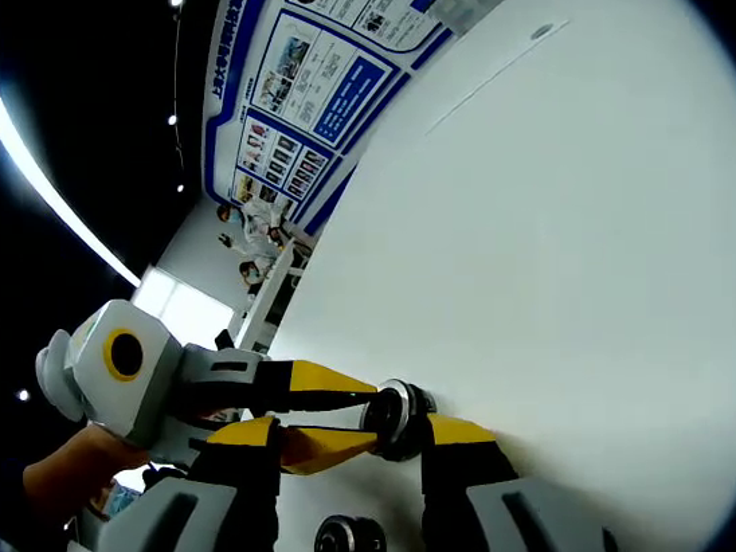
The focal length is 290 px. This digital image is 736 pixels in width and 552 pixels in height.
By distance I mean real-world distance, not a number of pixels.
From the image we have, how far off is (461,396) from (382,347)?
0.093 m

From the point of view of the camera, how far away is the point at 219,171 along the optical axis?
11.349 feet

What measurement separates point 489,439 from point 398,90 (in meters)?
2.415

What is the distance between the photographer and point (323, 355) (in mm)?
303

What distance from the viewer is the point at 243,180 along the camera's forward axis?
3546 millimetres

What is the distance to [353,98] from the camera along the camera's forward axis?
6.867ft

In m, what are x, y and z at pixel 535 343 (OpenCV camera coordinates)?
(0.069, 0.027, 0.100)

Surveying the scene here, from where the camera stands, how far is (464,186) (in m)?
0.218

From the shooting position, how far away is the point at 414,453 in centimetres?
11.9

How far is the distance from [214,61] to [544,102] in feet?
9.903

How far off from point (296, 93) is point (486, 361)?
107.99 inches

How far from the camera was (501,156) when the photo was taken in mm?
186

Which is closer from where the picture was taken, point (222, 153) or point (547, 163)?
point (547, 163)

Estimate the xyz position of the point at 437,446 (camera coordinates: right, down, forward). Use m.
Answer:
(0.023, 0.055, 0.079)

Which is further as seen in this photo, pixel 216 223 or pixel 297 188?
pixel 216 223

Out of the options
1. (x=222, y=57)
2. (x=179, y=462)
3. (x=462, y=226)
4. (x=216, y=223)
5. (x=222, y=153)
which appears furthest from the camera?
(x=216, y=223)

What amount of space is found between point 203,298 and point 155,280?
87.0cm

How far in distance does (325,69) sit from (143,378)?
8.200ft

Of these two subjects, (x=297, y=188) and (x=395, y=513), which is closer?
(x=395, y=513)

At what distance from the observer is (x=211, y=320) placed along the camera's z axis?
365.8cm

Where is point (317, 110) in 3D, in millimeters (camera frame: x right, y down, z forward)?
(-444, -1539, 2294)

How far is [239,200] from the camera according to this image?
13.148ft

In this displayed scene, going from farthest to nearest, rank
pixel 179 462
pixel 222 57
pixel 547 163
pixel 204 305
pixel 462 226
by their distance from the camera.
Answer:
pixel 204 305, pixel 222 57, pixel 462 226, pixel 547 163, pixel 179 462
